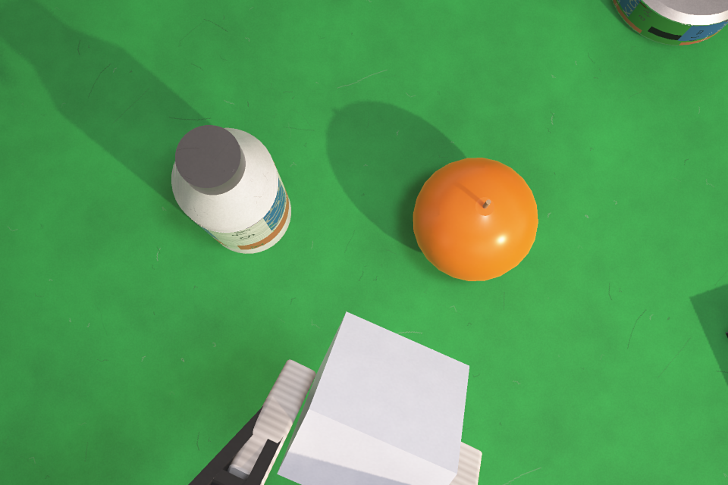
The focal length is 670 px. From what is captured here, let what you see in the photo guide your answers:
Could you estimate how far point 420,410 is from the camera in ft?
0.592

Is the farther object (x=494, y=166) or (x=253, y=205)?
(x=494, y=166)

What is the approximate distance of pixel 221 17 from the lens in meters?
0.442

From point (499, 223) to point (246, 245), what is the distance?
0.144m

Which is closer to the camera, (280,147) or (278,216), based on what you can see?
(278,216)

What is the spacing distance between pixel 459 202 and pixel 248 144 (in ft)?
0.374

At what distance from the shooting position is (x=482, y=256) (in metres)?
0.357

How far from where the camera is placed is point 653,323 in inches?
16.05

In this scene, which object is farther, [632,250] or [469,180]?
[632,250]

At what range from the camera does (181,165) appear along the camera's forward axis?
12.01 inches

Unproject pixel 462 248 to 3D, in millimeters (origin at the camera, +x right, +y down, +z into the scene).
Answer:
(53, 3, 357)

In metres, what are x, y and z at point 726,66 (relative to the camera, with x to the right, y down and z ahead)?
(0.237, -0.115, 0.438)

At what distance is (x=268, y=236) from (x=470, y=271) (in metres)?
0.117

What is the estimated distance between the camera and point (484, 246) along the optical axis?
0.355 m

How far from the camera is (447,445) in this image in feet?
0.571

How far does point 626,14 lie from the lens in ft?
1.421

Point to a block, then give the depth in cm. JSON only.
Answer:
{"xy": [379, 413], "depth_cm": 17.4}

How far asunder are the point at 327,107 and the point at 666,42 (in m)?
0.223
